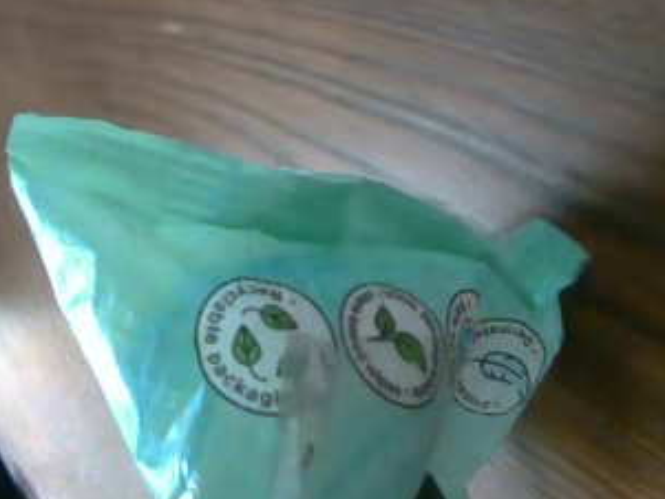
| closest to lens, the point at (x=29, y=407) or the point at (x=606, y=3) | the point at (x=606, y=3) |
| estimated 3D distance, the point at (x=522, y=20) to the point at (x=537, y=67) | 0.7 centimetres |
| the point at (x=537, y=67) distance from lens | 10.3 centimetres |
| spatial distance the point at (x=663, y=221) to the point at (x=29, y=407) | 38.7 centimetres |
